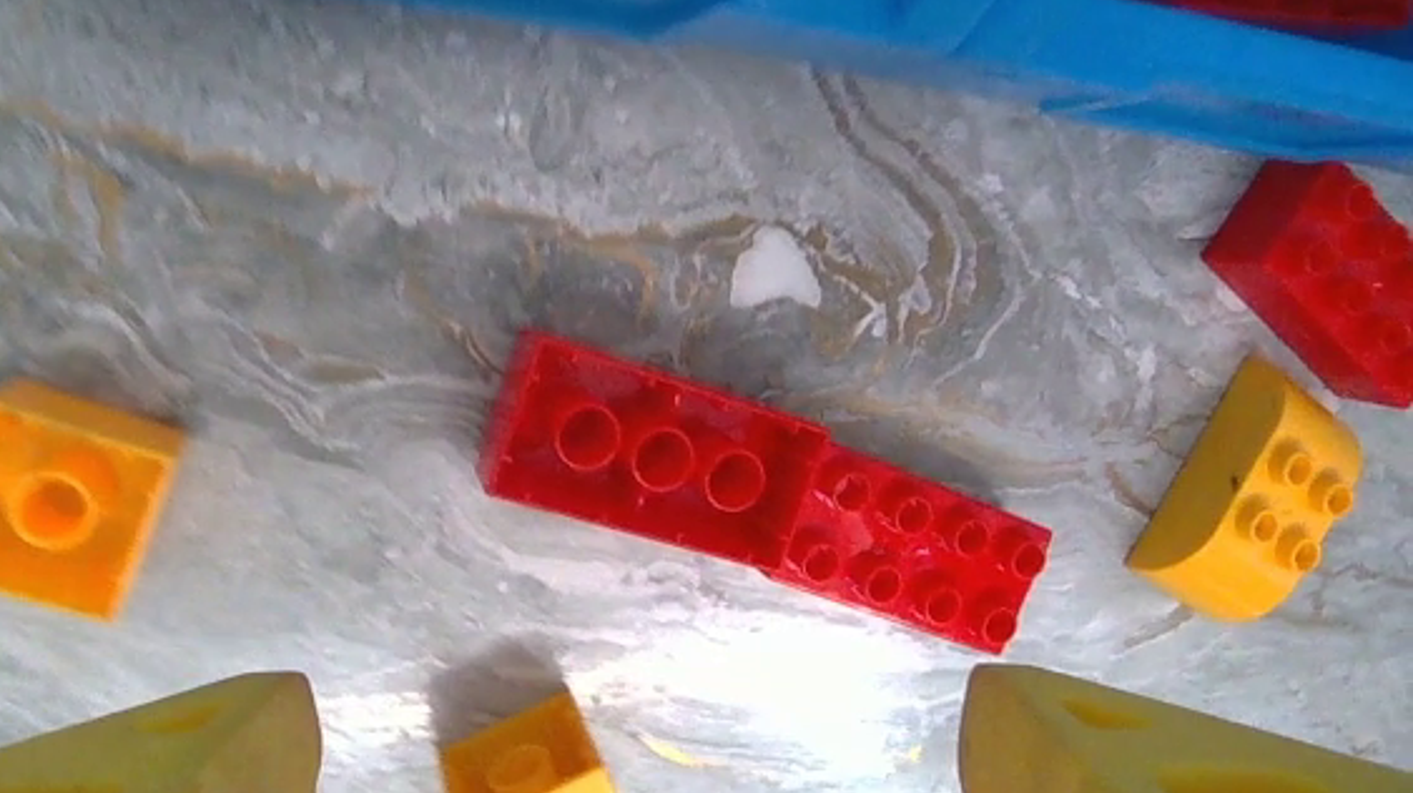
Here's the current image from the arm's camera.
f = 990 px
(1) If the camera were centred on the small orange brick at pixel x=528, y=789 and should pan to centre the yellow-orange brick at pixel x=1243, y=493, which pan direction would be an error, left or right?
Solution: left
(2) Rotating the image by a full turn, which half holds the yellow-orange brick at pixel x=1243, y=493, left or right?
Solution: right
